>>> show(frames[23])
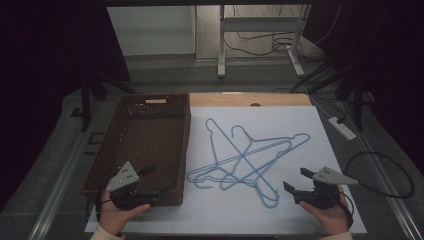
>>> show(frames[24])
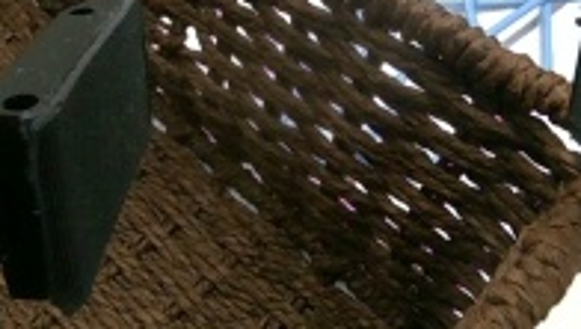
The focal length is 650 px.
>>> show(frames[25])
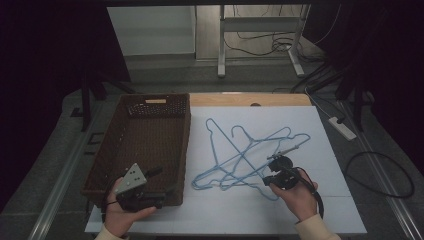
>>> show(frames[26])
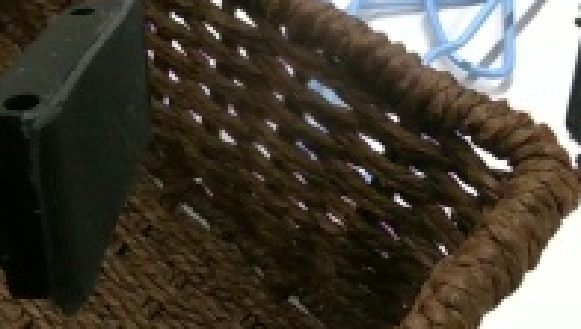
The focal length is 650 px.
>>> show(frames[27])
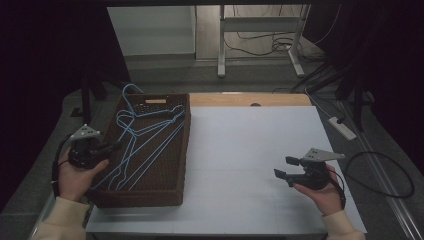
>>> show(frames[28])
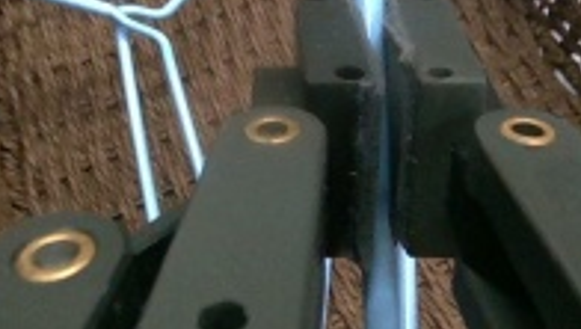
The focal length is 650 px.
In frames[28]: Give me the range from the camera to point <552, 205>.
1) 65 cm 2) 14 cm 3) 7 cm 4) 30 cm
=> 3
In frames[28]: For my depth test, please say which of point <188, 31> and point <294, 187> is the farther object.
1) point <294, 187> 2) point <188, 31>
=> 2
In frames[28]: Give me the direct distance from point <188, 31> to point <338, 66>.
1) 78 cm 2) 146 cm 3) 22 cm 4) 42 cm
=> 3
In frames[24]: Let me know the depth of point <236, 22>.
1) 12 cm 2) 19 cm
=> 2
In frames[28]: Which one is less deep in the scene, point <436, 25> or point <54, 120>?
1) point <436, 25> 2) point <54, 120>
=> 1
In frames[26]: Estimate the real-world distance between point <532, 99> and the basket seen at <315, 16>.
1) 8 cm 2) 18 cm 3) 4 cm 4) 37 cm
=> 2
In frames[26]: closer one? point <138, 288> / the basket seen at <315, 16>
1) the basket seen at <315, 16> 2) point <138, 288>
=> 1
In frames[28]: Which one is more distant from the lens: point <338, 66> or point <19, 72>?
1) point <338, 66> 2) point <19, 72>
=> 2
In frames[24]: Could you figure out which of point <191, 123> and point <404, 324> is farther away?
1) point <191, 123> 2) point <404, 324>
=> 1
